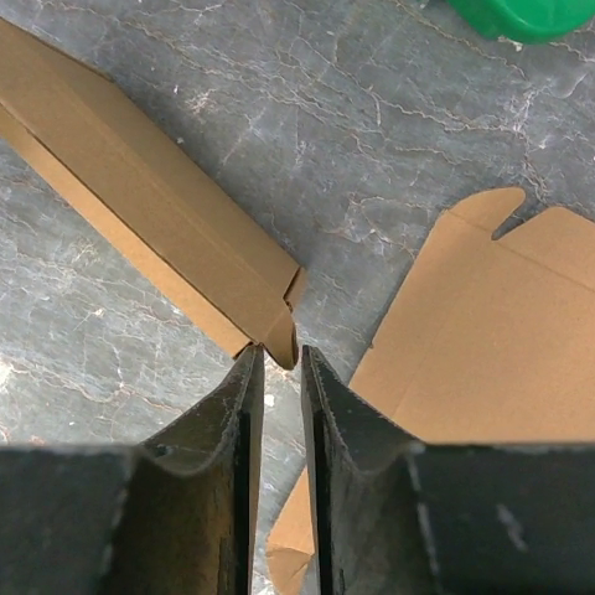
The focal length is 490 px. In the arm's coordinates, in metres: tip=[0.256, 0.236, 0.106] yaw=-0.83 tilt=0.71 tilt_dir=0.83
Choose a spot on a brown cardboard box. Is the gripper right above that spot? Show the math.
Brown cardboard box: at (542, 334)
Spot straight below the gripper: (282, 352)
Gap right in the image ≈ 0.120 m
Gap up in the image ≈ -0.015 m, after correcting for the viewing angle (in raw pixels, the point is above the landing spot)
Image right, in the arm's axes = (cos(yaw), sin(yaw)) = (cos(-0.83), sin(-0.83)) = (0.675, -0.738)
Image up, in the arm's axes = (-sin(yaw), cos(yaw)) = (0.738, 0.675)
Move = gap right × image right + gap up × image up = 0.120 × (0.675, -0.738) + (-0.015) × (0.738, 0.675) = (0.070, -0.099) m
Target = tip + move = (0.256, 0.236) + (0.070, -0.099) = (0.326, 0.137) m
Distance to move = √(0.070² + (-0.099)²) = 0.121 m
Lined up (within 0.02 m)? 0.121 ≥ 0.02, so no
